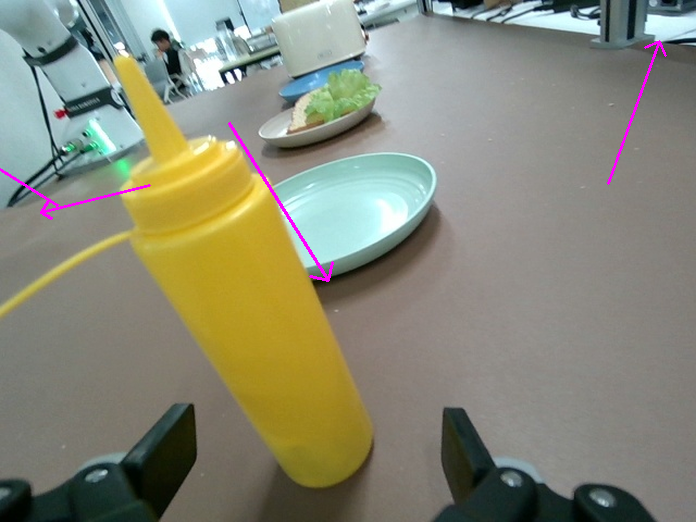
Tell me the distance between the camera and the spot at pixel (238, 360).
14.0cm.

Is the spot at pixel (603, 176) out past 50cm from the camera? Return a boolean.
False

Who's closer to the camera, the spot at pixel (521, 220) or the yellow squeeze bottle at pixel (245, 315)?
The yellow squeeze bottle at pixel (245, 315).

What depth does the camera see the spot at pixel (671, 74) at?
44.5cm.

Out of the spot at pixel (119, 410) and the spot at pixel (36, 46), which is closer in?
The spot at pixel (119, 410).

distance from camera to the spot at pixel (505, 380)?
20.5cm.

